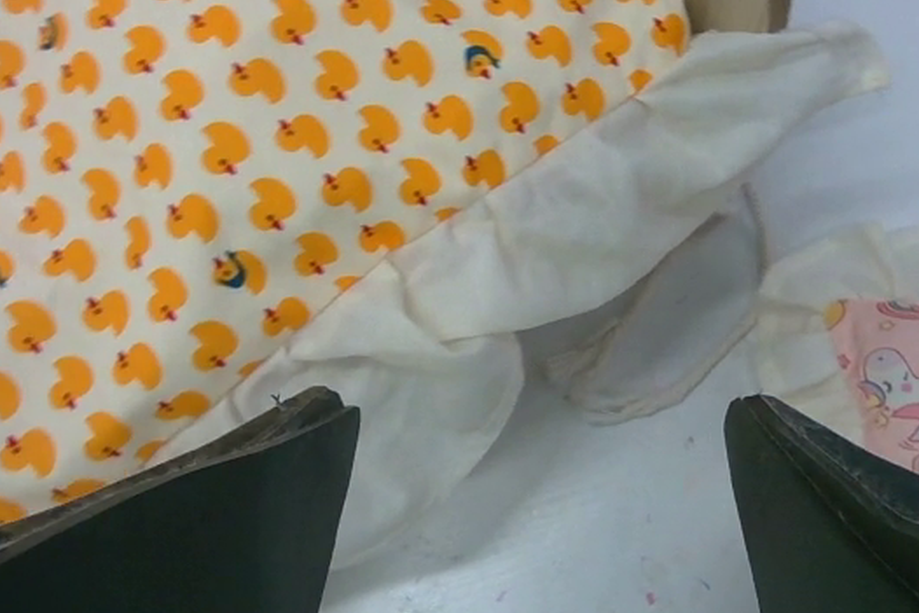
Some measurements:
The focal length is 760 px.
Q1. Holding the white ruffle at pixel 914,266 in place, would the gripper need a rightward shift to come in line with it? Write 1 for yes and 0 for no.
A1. 1

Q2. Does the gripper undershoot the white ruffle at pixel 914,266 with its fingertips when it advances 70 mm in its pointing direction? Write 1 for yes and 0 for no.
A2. 1

